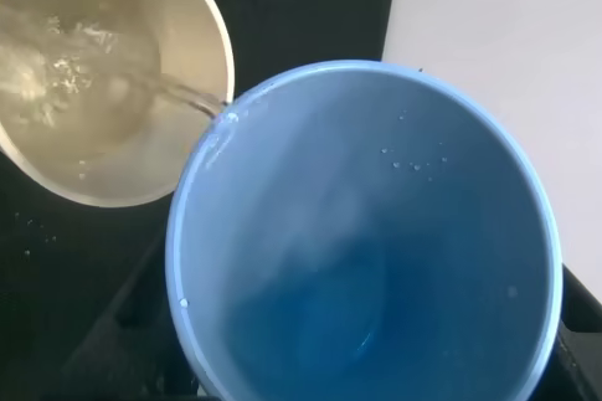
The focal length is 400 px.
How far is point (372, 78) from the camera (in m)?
0.084
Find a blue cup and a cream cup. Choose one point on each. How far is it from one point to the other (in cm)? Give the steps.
Blue cup: pixel (361, 248), depth ≈ 12.7 cm
Cream cup: pixel (82, 93), depth ≈ 17.4 cm
Offset in the image plane ≈ 13.3 cm
Depth offset = 17.4 − 12.7 = 4.7 cm
Total distance = √(offset in the image plane² + depth offset²) = √(13.3² + 4.7²) = 14.1 cm
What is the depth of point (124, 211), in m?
0.245
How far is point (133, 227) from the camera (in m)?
0.254
